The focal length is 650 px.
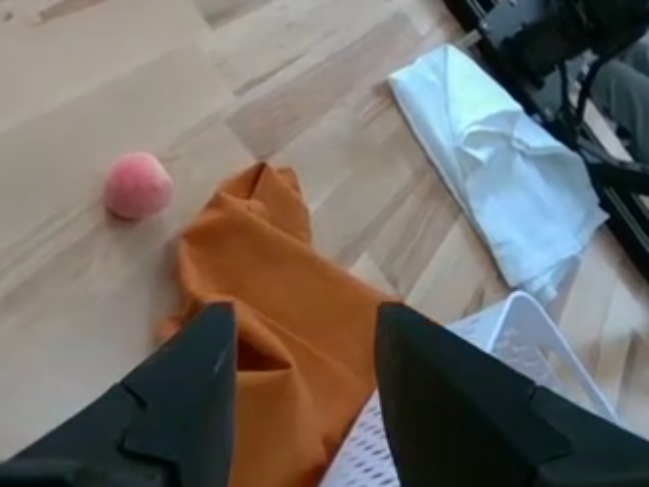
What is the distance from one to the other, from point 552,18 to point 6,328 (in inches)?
23.54

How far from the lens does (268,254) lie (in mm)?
355

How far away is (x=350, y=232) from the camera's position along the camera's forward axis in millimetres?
440

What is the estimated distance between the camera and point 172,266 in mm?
334

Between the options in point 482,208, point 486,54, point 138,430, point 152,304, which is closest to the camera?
point 138,430

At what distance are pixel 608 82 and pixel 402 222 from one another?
1.857 metres

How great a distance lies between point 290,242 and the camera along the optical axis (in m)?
0.364

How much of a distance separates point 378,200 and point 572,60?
35.2 cm

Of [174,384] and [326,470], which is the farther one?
[326,470]

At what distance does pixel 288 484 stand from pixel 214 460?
249 mm

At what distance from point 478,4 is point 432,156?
250mm

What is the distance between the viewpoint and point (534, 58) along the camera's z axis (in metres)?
0.678

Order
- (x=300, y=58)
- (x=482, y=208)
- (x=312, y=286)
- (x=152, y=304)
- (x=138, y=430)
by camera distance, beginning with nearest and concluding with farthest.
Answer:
(x=138, y=430), (x=152, y=304), (x=312, y=286), (x=300, y=58), (x=482, y=208)

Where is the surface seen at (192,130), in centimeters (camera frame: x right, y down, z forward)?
(-7.9, -6.7, 37.9)

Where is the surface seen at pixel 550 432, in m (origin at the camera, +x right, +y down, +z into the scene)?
(0.022, 0.019, 0.067)

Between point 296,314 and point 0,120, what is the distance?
0.184m

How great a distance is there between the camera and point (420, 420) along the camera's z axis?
8.7 centimetres

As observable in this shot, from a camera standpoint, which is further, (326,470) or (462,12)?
(462,12)

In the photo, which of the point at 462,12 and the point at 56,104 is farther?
the point at 462,12

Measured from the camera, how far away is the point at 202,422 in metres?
0.072

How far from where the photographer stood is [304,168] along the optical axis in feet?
1.426

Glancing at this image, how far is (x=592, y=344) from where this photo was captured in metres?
0.607

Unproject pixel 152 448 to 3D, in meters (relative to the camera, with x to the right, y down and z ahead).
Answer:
(-0.016, 0.019, 0.059)
